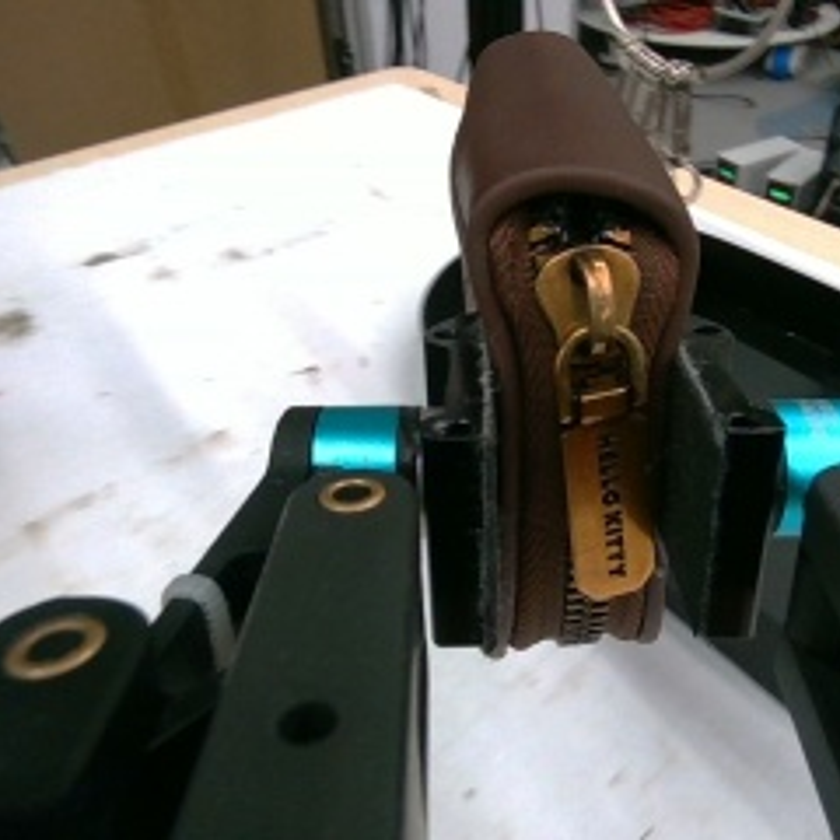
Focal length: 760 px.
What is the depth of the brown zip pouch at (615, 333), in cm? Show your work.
Real span: about 2.5 cm
Opposite edges: (489, 344), (685, 328)
Apparent span = sqrt((685 - 489)^2 + (344 - 328)^2) = 197 px
Depth = focal length * real span / apparent span = 760 * 2.5 / 197 = 9.6 cm
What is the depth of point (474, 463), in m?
0.084
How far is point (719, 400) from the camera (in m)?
0.086
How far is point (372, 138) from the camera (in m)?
0.530
